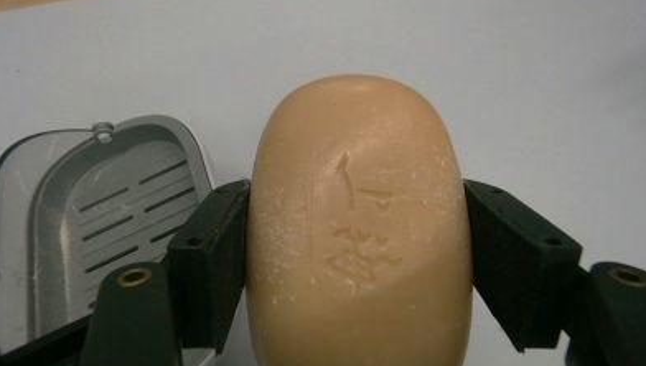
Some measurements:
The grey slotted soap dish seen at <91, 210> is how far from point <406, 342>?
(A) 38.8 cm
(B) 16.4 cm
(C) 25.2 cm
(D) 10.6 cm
B
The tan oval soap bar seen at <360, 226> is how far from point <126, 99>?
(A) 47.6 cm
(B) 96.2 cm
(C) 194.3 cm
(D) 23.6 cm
D
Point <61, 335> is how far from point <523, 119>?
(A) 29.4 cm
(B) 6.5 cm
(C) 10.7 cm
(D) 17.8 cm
A
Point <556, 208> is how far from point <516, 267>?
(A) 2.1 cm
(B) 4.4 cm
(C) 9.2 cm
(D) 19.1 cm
D
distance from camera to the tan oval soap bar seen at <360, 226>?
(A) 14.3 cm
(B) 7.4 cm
B
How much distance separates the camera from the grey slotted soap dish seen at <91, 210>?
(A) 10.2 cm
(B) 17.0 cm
B
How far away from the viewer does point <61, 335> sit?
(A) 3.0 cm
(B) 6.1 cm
B
